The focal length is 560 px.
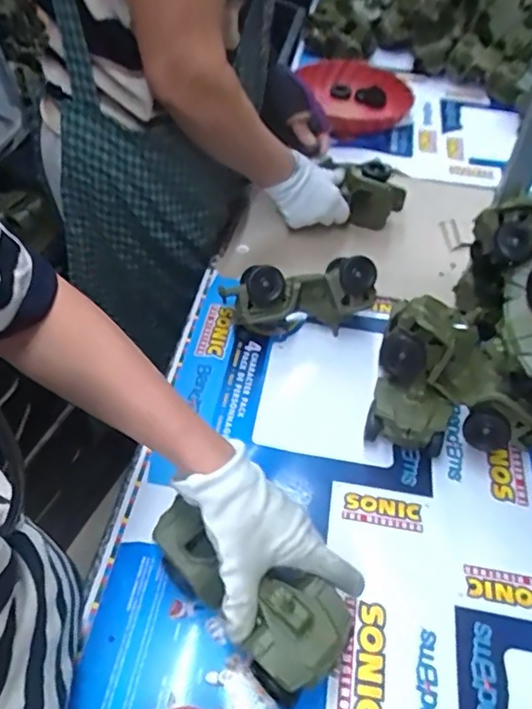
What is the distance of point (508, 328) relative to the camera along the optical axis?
19.77 inches

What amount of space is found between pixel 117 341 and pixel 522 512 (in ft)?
1.42

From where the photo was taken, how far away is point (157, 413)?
41.8 centimetres

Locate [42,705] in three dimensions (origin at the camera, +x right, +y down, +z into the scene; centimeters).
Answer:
(-13.2, 20.7, 33.3)

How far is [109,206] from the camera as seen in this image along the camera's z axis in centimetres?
71.8

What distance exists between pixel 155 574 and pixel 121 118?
486mm

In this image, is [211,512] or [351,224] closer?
[211,512]

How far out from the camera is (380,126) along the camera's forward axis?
1.02 m

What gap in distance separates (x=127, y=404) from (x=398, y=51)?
119.3cm

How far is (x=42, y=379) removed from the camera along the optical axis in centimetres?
42.0

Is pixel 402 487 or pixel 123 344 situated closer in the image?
pixel 123 344

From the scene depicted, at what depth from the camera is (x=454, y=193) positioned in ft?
2.92

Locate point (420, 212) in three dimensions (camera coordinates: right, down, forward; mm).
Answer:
(240, -219, 872)

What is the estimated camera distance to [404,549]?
54.0cm

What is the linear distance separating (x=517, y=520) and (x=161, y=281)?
546 millimetres

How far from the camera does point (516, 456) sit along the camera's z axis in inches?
23.37

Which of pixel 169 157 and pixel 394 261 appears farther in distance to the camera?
pixel 394 261

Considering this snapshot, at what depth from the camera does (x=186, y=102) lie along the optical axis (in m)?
0.58

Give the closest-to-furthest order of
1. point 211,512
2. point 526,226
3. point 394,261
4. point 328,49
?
point 211,512
point 526,226
point 394,261
point 328,49

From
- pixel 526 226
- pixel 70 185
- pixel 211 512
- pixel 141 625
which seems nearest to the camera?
pixel 211 512

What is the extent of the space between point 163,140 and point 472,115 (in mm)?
762

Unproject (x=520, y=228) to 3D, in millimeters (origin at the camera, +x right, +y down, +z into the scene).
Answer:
(283, -140, 628)

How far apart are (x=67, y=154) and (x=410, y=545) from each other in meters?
0.58
